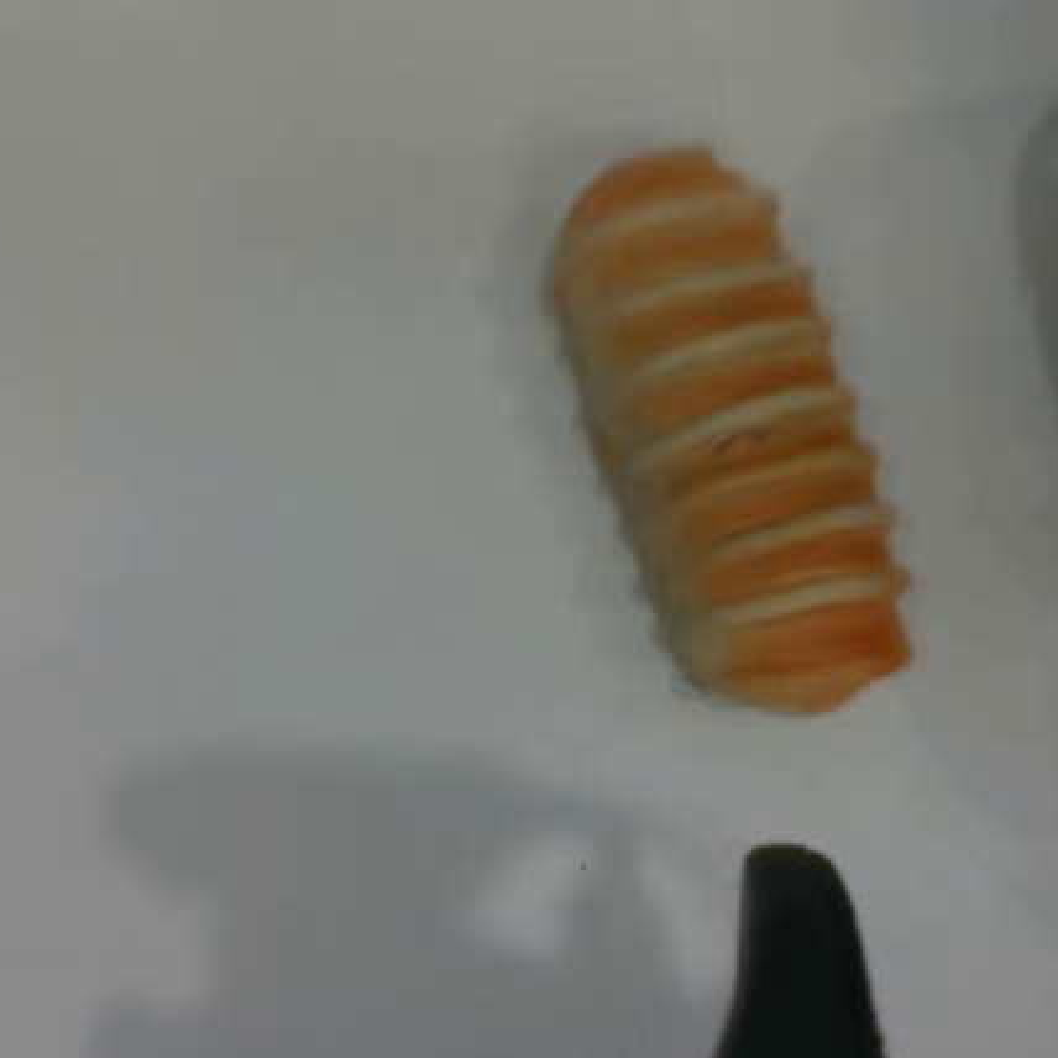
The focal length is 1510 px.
<question>To grasp the bread at 715,401, what opening width is needed?</question>
<answer>6.4 centimetres</answer>
<question>How long is the bread at 715,401 in reality?</question>
<answer>14.4 centimetres</answer>
